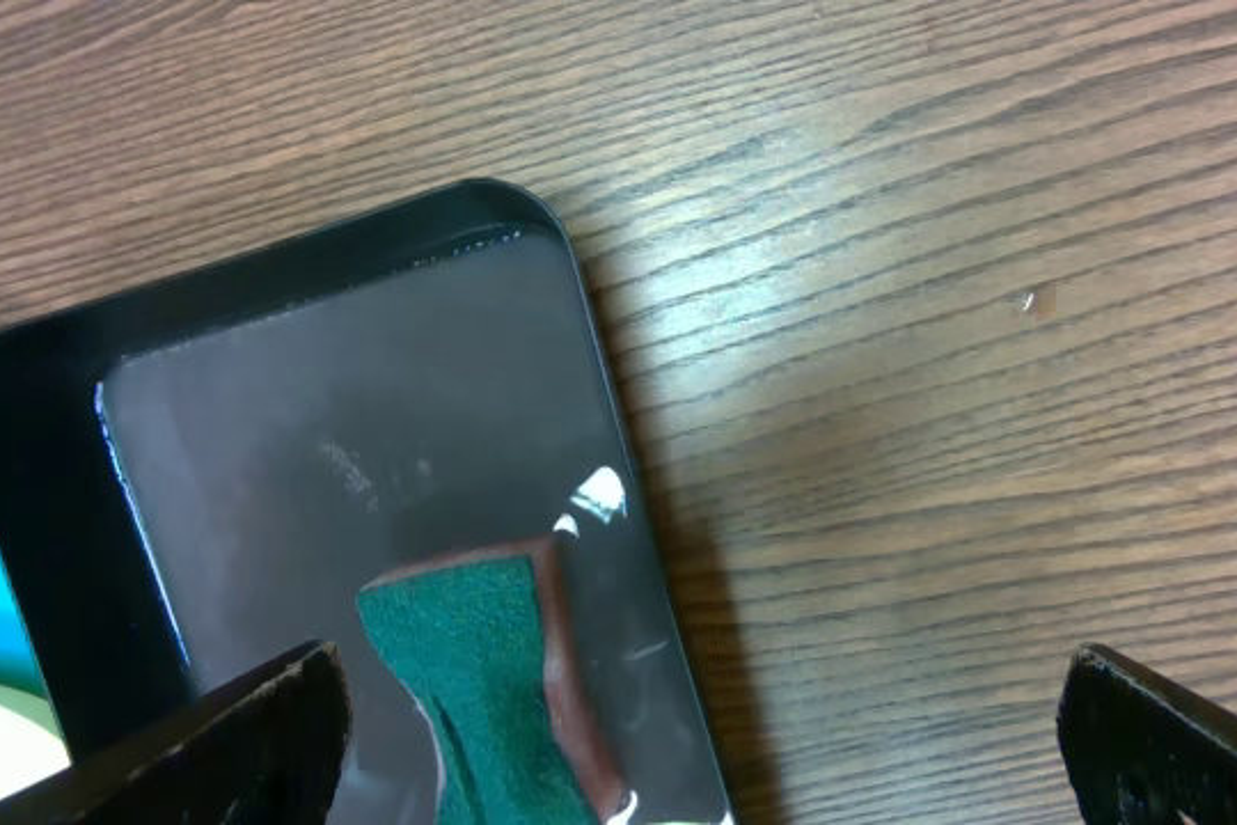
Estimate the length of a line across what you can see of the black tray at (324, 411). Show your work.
Real size ≈ 18.0 cm
Opposite edges: (40, 661), (634, 489)
Apparent size = √((634 - 40)² + (661 - 489)²) = 618 px
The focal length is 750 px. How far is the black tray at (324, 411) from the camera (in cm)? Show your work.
Depth = focal length · real size / apparent size = 750 · 18.0 / 618 = 21.8 cm
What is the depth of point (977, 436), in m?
0.227
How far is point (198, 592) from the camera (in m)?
0.250
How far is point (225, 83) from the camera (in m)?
0.236
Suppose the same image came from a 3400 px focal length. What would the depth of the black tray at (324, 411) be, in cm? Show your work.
Depth = focal length · real size / apparent size = 3400 · 18.0 / 618 = 99.0 cm
